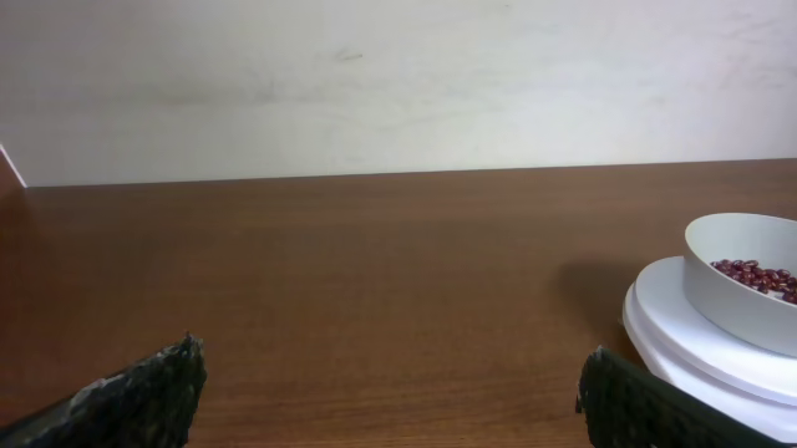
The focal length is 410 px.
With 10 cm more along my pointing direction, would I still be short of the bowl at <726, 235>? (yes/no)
Yes
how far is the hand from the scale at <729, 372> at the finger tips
Approx. 26.3 cm
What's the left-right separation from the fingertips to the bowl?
Right by 26.2 cm
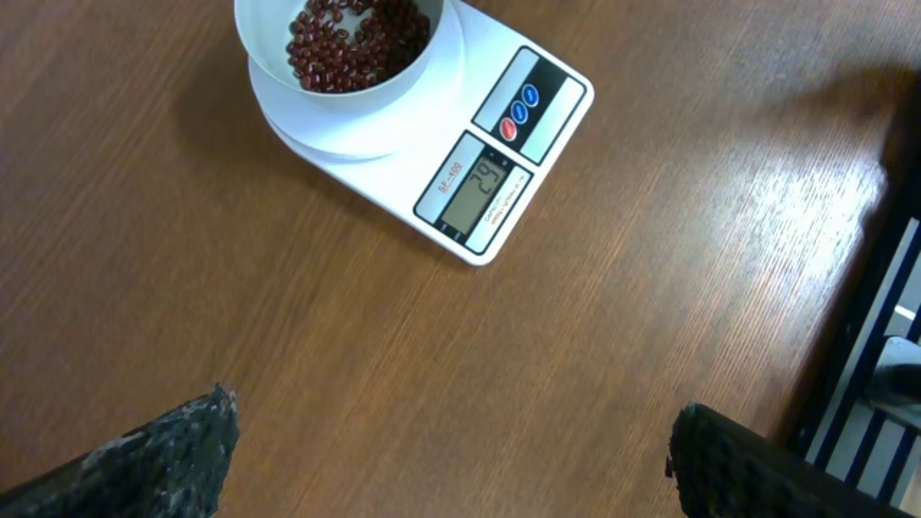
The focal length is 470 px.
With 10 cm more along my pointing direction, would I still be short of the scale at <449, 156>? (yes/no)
Yes
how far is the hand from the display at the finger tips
Approx. 23.8 cm
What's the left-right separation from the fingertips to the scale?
Left by 0.8 cm
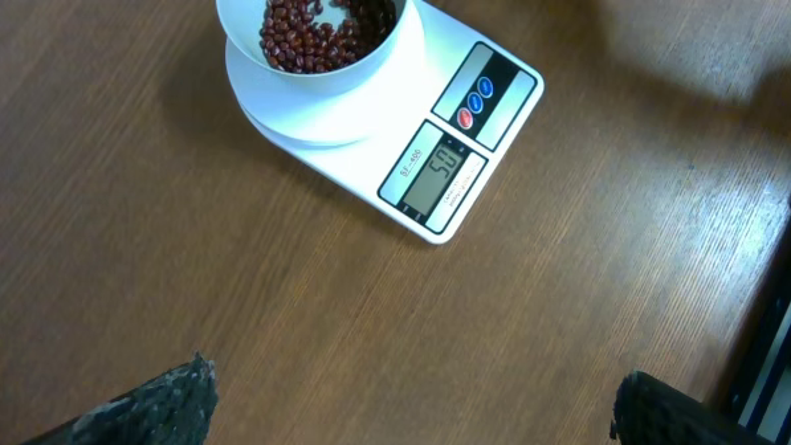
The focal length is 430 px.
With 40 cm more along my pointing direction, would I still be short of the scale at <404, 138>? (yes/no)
No
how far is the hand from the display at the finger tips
Approx. 23.3 cm
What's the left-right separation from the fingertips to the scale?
Left by 1.2 cm
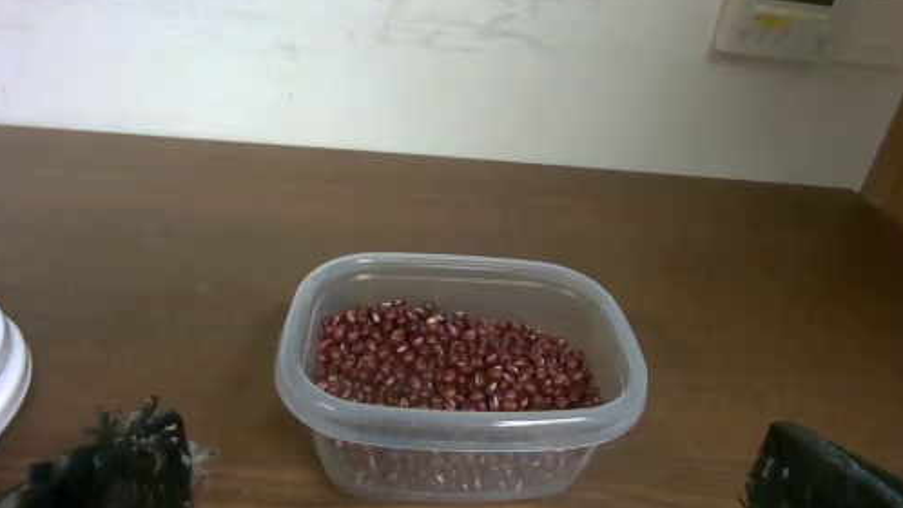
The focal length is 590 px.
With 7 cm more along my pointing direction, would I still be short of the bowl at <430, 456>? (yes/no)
Yes
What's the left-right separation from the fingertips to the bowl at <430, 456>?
Left by 2.1 cm
